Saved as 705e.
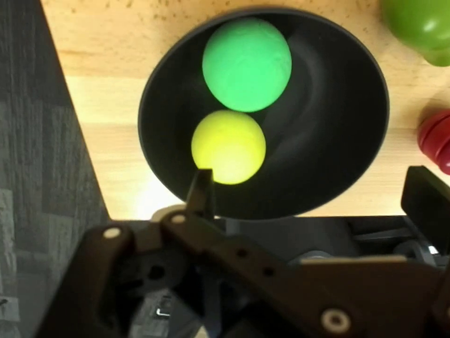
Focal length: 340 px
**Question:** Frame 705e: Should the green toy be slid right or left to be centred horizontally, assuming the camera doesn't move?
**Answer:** left

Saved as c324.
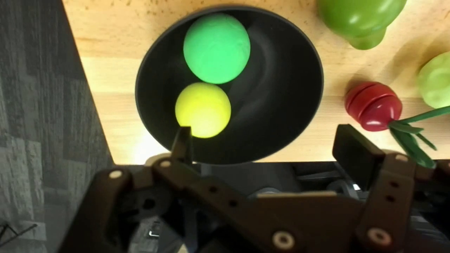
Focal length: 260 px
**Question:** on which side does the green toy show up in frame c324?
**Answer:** right

